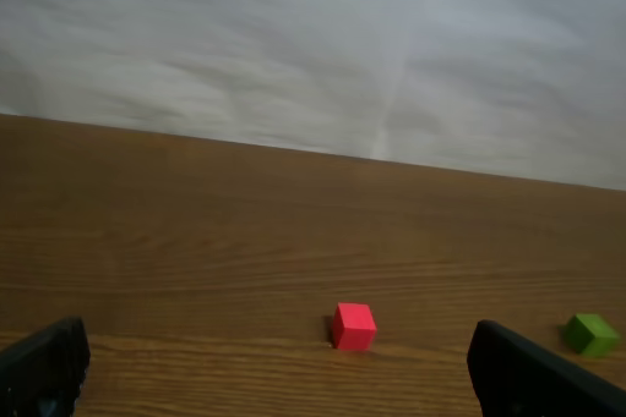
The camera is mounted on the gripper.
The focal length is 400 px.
To grasp the red cube at (353, 323), the jaws have to slide right.
Seen from the wrist camera, the green cube at (591, 336) is offset from the fingertips by 28 centimetres right.
The along-axis distance from the fingertips to the red cube at (353, 323) works out to 16 centimetres.
